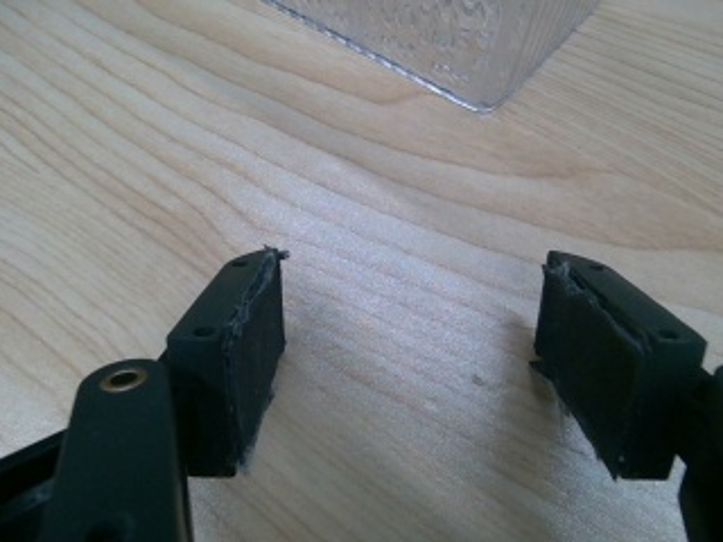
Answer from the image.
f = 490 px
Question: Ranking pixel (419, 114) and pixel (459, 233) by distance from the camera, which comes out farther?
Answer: pixel (419, 114)

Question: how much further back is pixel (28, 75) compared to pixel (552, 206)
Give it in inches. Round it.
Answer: 1 in

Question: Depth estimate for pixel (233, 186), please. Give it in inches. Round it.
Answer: 5 in

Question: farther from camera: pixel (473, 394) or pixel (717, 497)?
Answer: pixel (473, 394)

